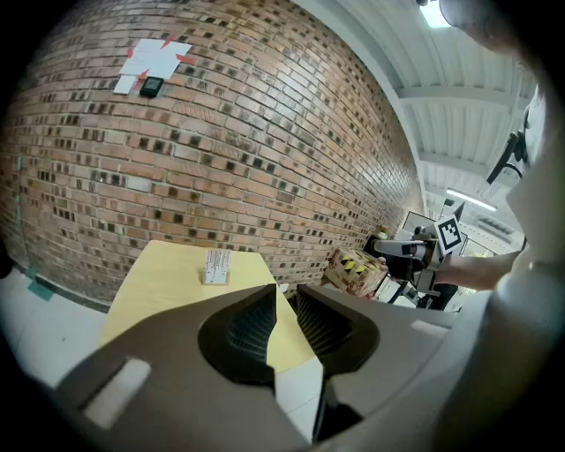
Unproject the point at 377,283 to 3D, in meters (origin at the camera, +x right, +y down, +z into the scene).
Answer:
(1.054, 0.685, 1.233)

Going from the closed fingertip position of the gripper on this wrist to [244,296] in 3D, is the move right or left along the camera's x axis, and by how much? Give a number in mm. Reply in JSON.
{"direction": "left", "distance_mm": 34}

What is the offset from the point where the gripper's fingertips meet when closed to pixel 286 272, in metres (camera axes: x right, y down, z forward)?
(0.015, 0.344, 0.917)

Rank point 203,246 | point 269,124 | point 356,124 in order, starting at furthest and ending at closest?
point 356,124 > point 203,246 > point 269,124

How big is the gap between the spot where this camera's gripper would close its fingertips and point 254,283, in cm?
51.5

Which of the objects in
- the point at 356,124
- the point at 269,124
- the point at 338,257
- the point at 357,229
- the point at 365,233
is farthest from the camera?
the point at 365,233

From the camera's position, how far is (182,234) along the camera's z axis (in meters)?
0.571

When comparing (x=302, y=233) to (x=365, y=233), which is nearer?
(x=302, y=233)

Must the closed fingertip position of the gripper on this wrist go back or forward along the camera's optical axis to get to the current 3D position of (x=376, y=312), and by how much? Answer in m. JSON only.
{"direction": "back", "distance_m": 0.059}

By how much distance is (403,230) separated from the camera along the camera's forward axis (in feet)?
6.980

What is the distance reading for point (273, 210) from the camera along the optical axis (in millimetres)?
763

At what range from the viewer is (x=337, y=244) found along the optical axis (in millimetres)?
1224

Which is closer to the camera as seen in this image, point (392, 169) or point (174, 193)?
point (174, 193)

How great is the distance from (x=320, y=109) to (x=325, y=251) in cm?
108.6

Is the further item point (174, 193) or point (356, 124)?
point (356, 124)

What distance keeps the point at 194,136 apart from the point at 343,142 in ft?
2.964

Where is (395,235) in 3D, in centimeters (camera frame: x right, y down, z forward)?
(227.8, 24.9, 221.6)

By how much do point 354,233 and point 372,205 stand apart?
38.5 cm

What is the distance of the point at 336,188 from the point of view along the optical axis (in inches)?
36.77

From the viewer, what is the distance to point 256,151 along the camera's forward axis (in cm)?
59.4

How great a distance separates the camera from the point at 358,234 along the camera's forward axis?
136.4cm

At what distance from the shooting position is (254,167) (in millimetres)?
622

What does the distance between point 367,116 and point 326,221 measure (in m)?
0.960

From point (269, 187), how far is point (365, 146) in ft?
2.965

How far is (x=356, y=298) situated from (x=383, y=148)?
159.4 centimetres

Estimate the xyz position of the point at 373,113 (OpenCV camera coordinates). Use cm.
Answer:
(79.2, -96.4, 82.8)

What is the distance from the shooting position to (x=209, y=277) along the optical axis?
451mm
